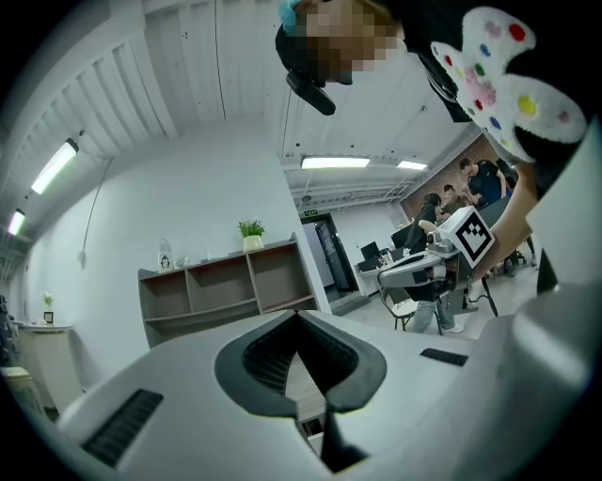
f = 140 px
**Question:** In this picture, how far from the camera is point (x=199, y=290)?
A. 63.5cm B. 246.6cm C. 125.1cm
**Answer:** A

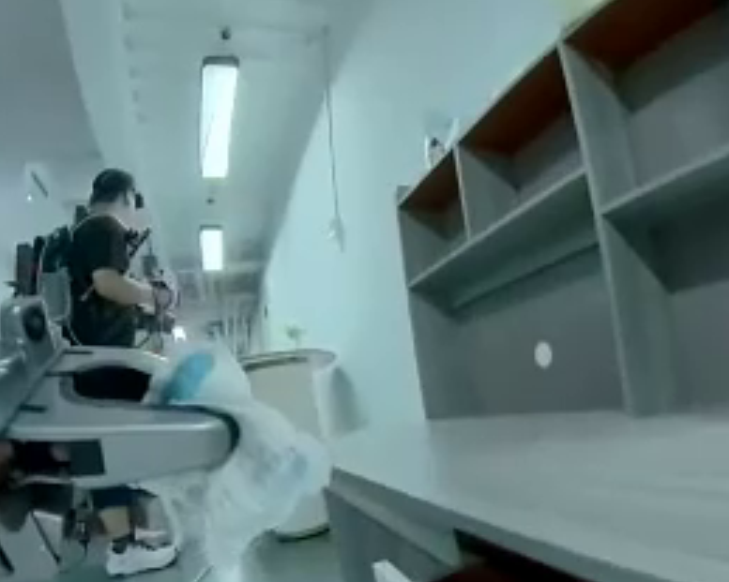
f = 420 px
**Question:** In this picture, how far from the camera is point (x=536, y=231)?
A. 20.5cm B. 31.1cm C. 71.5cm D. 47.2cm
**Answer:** C

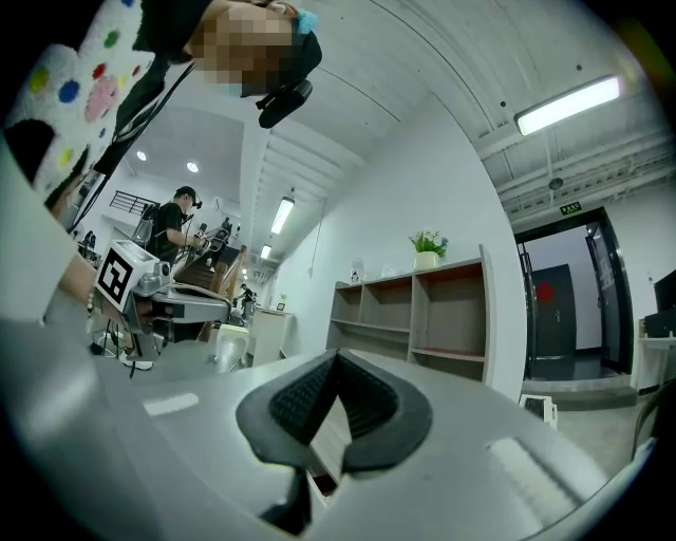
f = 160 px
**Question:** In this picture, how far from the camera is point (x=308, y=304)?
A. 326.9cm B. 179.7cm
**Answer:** B

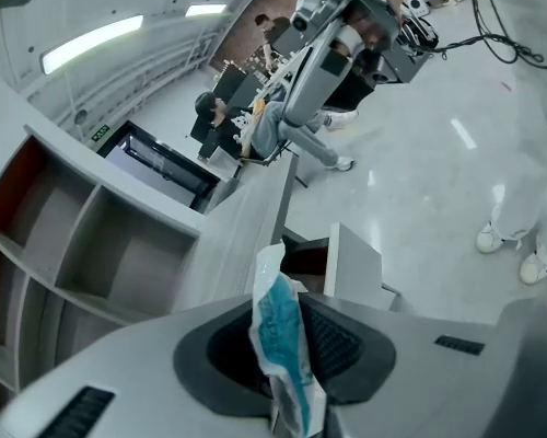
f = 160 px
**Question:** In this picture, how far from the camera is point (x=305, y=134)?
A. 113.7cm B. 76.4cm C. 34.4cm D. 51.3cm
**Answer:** A

